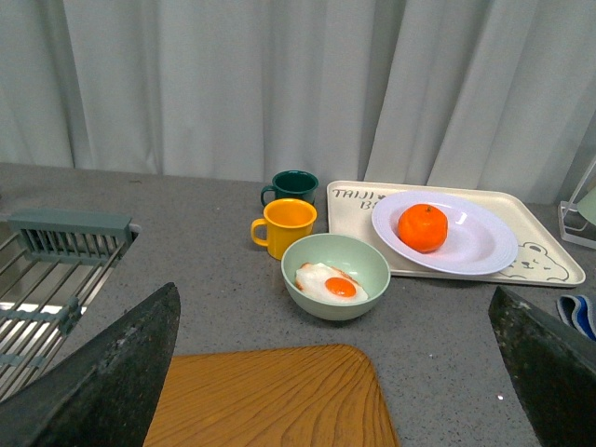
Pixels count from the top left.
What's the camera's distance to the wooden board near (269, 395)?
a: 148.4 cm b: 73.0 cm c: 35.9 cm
c

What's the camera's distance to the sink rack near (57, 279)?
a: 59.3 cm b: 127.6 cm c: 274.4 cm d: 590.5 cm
a

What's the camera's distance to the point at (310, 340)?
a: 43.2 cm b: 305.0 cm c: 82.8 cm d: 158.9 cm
a

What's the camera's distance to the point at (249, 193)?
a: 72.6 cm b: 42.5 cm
a

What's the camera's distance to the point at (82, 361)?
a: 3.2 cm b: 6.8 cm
b

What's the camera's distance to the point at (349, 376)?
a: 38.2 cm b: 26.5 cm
a

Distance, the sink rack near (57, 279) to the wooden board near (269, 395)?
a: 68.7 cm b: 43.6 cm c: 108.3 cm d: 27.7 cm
b

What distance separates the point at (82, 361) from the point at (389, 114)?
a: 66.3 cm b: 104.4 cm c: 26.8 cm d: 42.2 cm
a

